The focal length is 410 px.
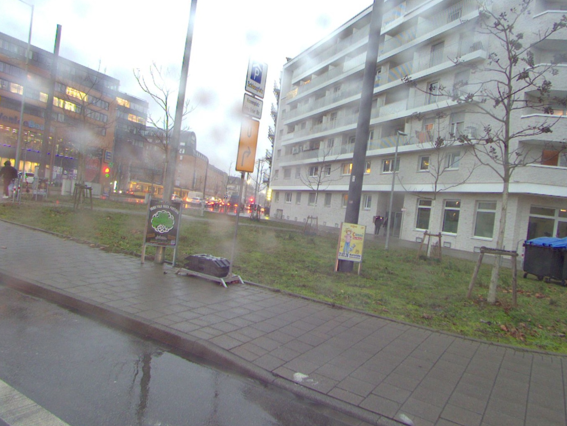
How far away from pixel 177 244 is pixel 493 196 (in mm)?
23432

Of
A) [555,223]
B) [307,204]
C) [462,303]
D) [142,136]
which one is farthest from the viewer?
[307,204]

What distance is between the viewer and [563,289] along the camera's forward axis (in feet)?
41.4

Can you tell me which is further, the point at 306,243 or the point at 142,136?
the point at 306,243

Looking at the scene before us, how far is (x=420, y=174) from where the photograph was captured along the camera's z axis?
3138cm

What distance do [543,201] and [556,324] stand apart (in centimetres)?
2037

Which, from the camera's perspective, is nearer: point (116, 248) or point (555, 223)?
point (116, 248)

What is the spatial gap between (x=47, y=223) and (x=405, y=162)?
27.0 metres

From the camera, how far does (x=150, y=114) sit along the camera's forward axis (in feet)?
40.1

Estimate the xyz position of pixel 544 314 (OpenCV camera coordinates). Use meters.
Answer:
(4.95, 1.84, 7.71)

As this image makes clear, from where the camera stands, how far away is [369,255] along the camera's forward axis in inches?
597

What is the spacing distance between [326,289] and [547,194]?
2079 cm

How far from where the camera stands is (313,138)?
47603mm

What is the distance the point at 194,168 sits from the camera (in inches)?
279

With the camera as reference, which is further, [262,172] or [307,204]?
[307,204]

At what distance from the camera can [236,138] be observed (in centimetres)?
725

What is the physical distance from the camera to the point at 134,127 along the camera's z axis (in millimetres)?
12687

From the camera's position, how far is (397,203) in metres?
37.5

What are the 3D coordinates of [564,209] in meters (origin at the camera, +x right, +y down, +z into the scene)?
(16.67, -0.17, 24.24)

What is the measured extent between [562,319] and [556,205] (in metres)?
20.1

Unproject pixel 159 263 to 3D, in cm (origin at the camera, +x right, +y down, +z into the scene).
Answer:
(-250, 98, 824)

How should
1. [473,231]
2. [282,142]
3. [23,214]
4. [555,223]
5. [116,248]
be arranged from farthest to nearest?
[282,142] → [473,231] → [555,223] → [23,214] → [116,248]

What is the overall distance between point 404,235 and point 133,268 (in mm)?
28319
